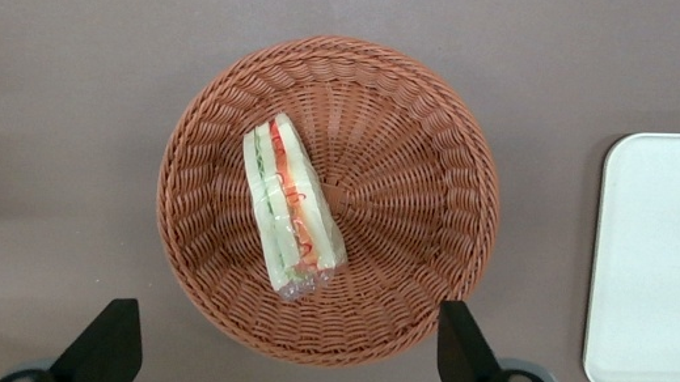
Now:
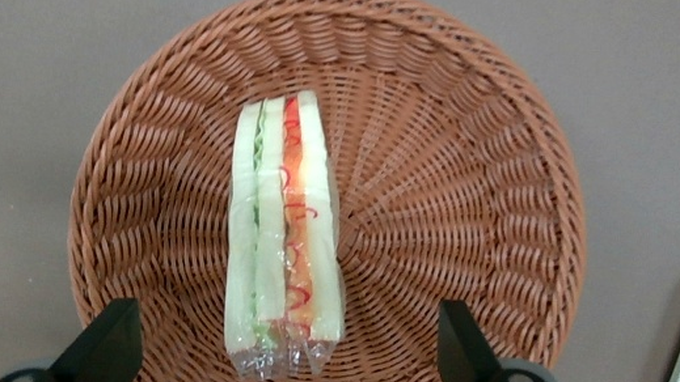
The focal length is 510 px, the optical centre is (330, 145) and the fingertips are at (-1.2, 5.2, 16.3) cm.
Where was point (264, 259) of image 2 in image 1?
[280, 233]
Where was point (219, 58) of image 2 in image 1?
[217, 112]
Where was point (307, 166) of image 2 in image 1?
[292, 167]
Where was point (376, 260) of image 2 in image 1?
[364, 207]
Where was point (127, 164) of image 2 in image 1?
[184, 196]
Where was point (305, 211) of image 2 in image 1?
[298, 196]
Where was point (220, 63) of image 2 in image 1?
[219, 114]
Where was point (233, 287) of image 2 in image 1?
[267, 253]
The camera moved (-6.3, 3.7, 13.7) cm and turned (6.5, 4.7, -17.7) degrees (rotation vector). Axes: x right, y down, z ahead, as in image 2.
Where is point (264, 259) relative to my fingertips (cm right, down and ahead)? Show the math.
In image 1: (280, 233)
Lens distortion: small
Without the rotation = (280, 233) rotated by (-6.5, -4.7, 17.7) degrees = (202, 268)
Shift in x = 202 - 264 = -62 px
Pixels from centre = 202 - 330 = -128 px
Depth = (focal length × move right - pixels from centre × move ahead) / shift = (510 × (-6.3) - (-128) × 13.7) / (-62) = (-3213 - (-1753.6)) / (-62) = -1459.4 / (-62) = 23.5 cm
Right of the camera = (x - centre x) × depth / focal length = (264 - 330) × 23.5 / 510 = -3.0 cm
Down from the camera = (y - centre y) × depth / focal length = (259 - 145) × 23.5 / 510 = 5.3 cm
Offset = (right, down, depth) - fingertips = (-3.0, 5.3, 23.5) - (-1.2, 5.2, 16.3) = (-1.8, 0.1, 7.2) cm
If I closed now, would that point be between the fingertips? no
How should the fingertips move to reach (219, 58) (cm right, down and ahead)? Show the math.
In image 1: (217, 112)
Lens distortion: small
Without the rotation = (217, 112) rotated by (-6.5, -4.7, 17.7) degrees = (180, 129)
Shift in y = 129 - 58 = 71 px
Pixels from centre = 129 - 145 = -16 px
Depth = (focal length × move down - pixels from centre × move ahead) / shift = (510 × 3.7 - (-16) × 13.7) / 71 = (1887 - (-219.2)) / 71 = 2106.2 / 71 = 29.7 cm
Right of the camera = (x - centre x) × depth / focal length = (219 - 330) × 29.7 / 510 = -6.5 cm
Down from the camera = (y - centre y) × depth / focal length = (58 - 145) × 29.7 / 510 = -5.1 cm
Offset = (right, down, depth) - fingertips = (-6.5, -5.1, 29.7) - (-1.2, 5.2, 16.3) = (-5.3, -10.3, 13.4) cm
If I closed now, would that point be between the fingertips? no
